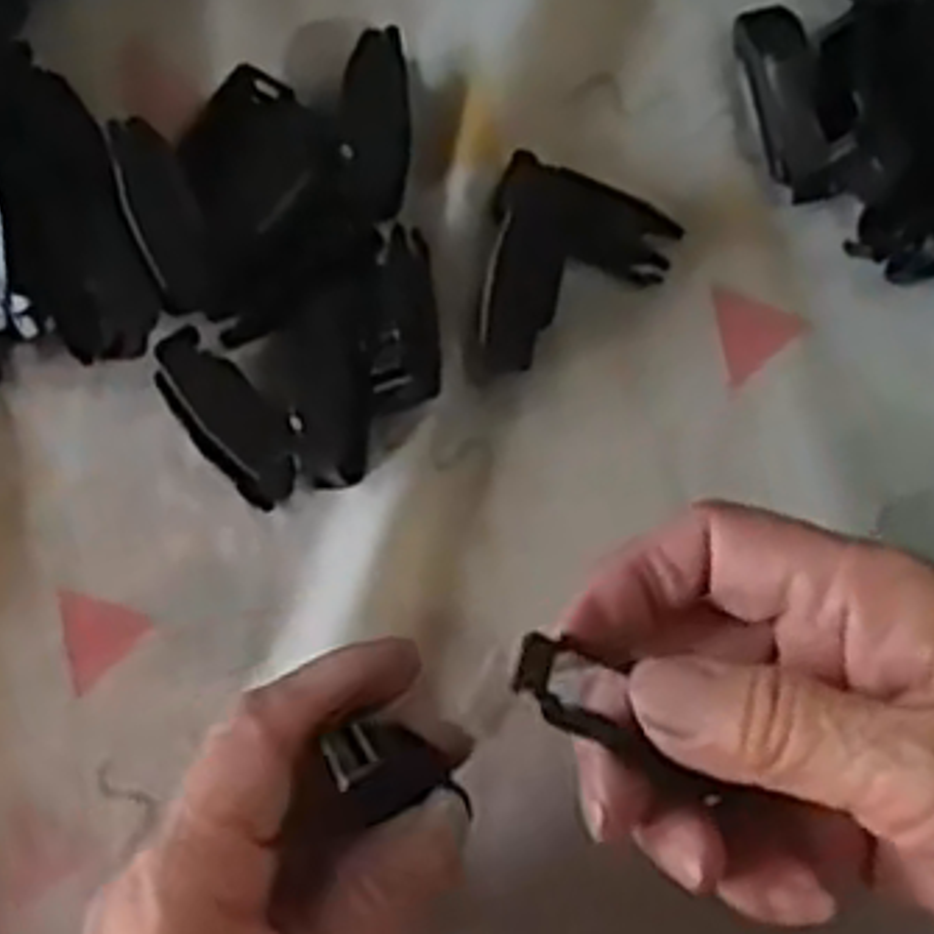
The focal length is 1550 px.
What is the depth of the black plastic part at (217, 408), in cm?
40.3
